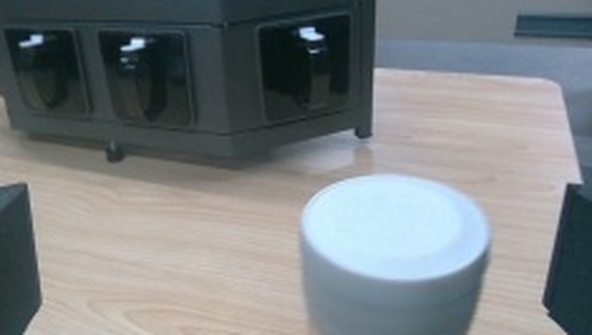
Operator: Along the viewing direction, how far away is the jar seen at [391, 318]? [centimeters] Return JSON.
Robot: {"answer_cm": 18.3}
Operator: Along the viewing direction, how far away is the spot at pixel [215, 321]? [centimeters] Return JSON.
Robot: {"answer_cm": 36.4}
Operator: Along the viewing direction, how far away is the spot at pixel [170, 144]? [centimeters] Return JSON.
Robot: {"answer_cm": 53.9}
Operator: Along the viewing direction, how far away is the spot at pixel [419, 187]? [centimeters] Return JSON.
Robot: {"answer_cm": 21.1}
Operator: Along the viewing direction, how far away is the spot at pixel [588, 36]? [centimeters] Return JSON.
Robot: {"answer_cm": 163.2}
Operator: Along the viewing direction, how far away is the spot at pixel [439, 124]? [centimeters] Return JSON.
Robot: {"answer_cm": 62.1}
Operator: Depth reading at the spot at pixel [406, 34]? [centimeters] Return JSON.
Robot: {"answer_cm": 182.9}
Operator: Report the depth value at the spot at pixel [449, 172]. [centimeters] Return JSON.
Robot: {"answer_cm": 52.9}
